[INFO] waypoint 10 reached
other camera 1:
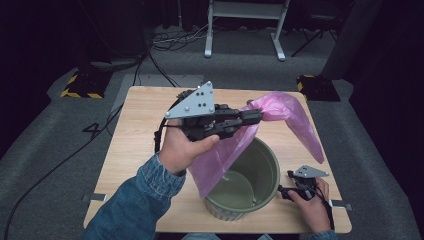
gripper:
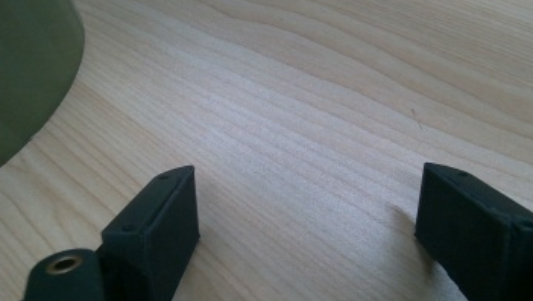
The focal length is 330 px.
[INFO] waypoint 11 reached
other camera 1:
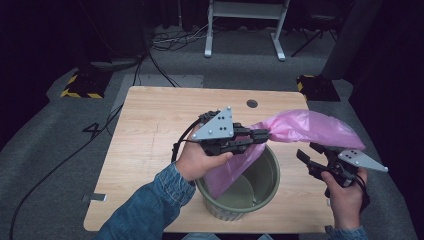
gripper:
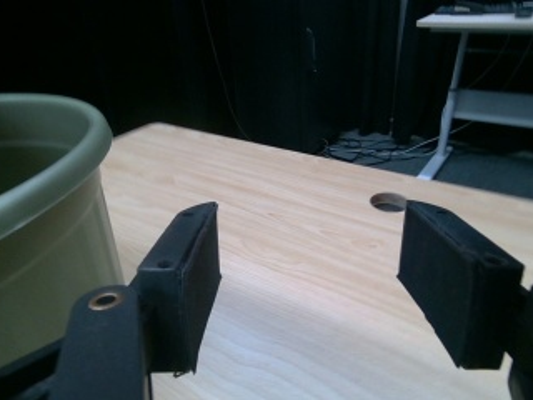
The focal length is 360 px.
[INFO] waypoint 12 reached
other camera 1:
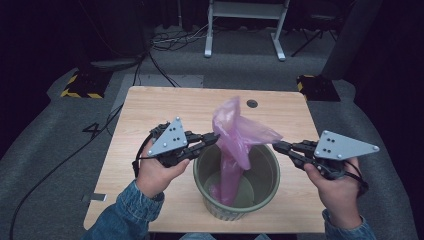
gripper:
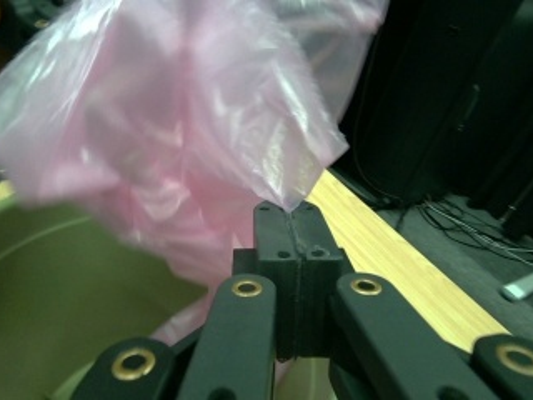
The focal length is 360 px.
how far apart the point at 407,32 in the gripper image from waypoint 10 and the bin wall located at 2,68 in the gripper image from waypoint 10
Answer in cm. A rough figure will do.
About 16 centimeters.

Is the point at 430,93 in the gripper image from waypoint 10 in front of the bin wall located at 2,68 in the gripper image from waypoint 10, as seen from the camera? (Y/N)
N.

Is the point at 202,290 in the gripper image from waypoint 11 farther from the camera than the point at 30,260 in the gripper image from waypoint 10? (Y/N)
N.

